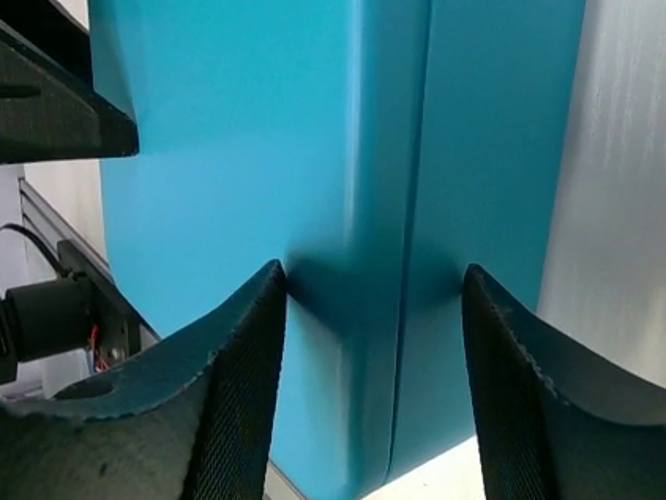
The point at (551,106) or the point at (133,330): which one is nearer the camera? the point at (551,106)
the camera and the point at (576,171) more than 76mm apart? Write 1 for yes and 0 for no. 1
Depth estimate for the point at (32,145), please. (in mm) 217mm
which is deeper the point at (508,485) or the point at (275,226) the point at (275,226)
